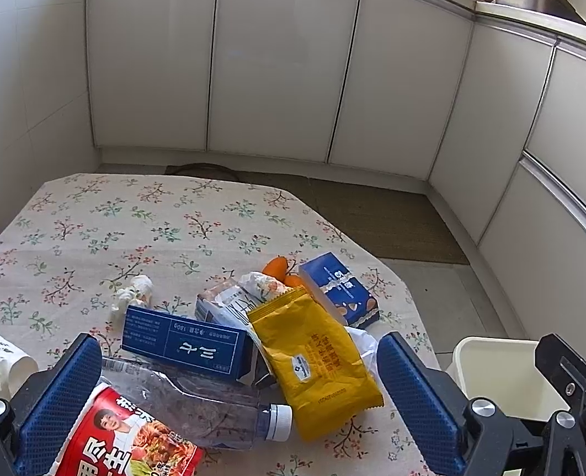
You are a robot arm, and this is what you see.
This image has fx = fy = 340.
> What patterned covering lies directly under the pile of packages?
Tablecloth
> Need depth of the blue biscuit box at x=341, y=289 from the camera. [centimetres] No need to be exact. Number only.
40
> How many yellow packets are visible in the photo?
One yellow packet
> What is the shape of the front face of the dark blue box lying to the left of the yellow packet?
Rectangular
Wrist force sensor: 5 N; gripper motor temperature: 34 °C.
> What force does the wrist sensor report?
5 N
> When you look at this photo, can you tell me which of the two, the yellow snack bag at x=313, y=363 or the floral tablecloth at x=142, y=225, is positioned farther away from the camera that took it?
floral tablecloth
